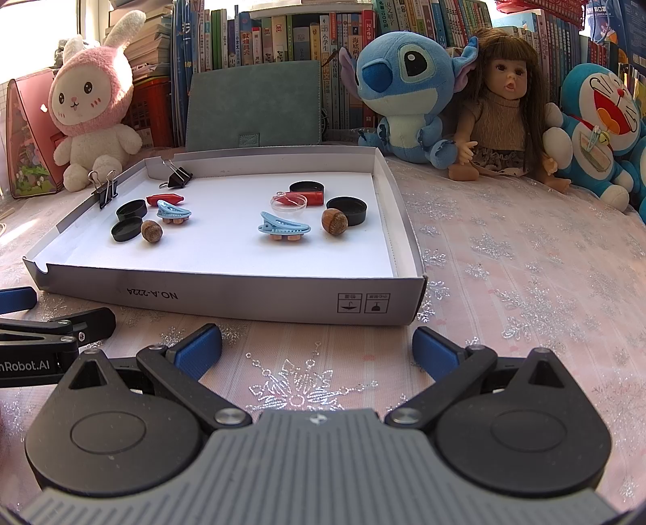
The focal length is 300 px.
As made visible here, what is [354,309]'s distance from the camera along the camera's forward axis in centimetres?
15.2

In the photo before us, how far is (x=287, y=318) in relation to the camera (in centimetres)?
16.0

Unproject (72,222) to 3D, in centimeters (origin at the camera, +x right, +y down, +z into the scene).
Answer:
(-24.0, -3.4, 22.0)

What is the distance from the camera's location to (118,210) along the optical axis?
25.9 centimetres

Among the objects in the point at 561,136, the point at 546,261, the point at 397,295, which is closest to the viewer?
the point at 397,295

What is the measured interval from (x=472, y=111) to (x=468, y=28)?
221 mm

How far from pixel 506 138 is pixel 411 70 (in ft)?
0.57

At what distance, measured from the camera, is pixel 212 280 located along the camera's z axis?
0.480 feet

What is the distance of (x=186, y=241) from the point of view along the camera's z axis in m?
0.23

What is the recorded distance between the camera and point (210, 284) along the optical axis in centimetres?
14.8

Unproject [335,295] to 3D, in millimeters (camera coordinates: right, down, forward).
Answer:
(8, 18, 147)

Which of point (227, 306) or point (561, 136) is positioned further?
point (561, 136)

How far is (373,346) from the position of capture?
152 millimetres

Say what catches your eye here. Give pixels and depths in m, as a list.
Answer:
- capsule (315, 197): 0.268 m

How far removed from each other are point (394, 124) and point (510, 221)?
0.20 metres

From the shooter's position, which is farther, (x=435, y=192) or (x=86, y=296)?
(x=435, y=192)

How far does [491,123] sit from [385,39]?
0.18 m

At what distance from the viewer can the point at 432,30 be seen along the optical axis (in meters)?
0.39
